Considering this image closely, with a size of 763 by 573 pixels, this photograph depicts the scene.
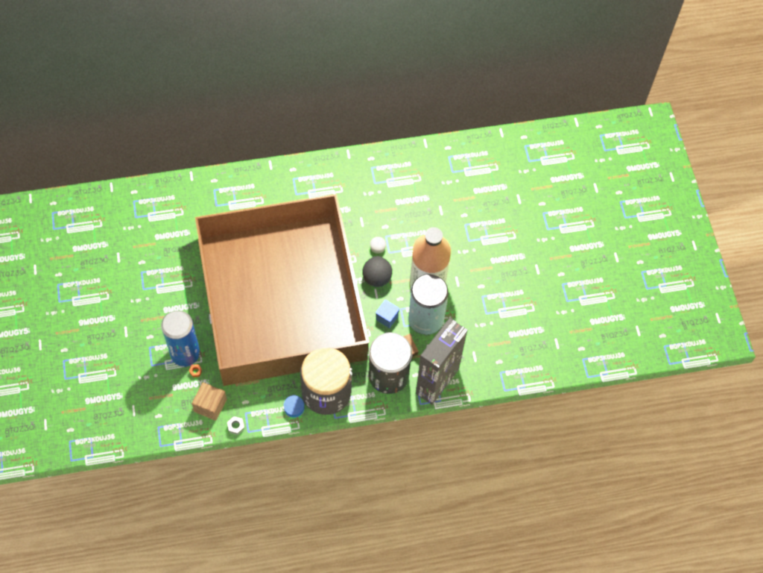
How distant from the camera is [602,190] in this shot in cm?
241.9

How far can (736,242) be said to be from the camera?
3.351m

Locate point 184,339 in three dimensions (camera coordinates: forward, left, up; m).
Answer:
(2.129, 0.337, -0.090)

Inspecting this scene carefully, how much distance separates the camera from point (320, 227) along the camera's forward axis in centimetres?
236.4

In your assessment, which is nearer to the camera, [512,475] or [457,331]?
[457,331]

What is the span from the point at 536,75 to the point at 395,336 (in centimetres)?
69.7

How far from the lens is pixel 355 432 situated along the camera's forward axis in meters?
3.087

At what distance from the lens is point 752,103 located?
3553mm

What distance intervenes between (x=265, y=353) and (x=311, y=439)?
869 millimetres

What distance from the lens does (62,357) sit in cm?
223.6

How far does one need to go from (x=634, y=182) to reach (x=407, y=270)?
486 millimetres

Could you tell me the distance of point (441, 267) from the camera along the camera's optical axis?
2.192 meters

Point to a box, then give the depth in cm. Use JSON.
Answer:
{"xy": [440, 361], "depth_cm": 206.2}

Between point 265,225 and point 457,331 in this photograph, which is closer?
point 457,331

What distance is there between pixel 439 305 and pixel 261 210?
38.9 cm

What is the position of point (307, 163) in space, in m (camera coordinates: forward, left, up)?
(2.429, 0.145, 0.241)

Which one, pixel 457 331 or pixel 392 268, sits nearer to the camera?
pixel 457 331

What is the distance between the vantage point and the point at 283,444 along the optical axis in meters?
3.069
